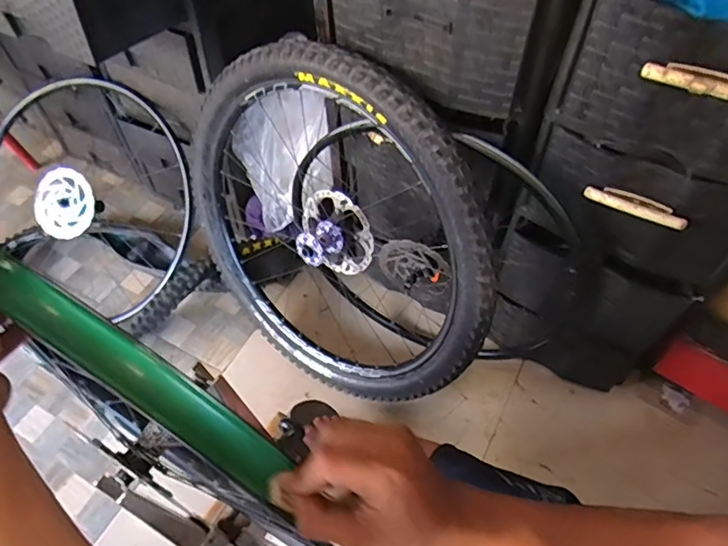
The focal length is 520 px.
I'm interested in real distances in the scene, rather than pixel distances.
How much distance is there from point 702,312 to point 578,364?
0.874ft

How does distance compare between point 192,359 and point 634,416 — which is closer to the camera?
point 634,416

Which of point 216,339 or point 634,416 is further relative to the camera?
point 216,339

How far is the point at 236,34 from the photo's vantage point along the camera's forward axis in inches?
43.31

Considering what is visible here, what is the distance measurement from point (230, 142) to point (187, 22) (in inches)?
9.08

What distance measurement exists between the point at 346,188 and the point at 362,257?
20.6cm

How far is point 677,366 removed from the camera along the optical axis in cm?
104.1

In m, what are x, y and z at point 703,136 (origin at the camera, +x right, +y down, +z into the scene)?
(0.417, -0.167, 0.639)

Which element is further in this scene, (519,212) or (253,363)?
(253,363)

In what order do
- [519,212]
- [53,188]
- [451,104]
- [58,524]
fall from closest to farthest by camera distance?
[58,524]
[451,104]
[519,212]
[53,188]

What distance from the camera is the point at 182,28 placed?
3.165 ft

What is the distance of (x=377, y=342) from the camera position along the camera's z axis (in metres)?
1.024

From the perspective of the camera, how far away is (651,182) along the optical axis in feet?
2.381

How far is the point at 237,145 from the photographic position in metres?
1.083

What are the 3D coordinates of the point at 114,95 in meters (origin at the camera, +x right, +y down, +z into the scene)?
(-0.608, -0.432, 1.268)

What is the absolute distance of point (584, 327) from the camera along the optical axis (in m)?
1.011

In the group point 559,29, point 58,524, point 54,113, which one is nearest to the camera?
point 58,524

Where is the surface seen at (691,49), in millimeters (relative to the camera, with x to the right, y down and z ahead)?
(364, -249, 577)

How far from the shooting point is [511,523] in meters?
0.376

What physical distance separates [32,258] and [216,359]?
23.71 inches

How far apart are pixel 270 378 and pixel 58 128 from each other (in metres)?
1.030

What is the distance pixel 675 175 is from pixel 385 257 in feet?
1.611

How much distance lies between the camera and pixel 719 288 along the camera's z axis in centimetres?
87.9
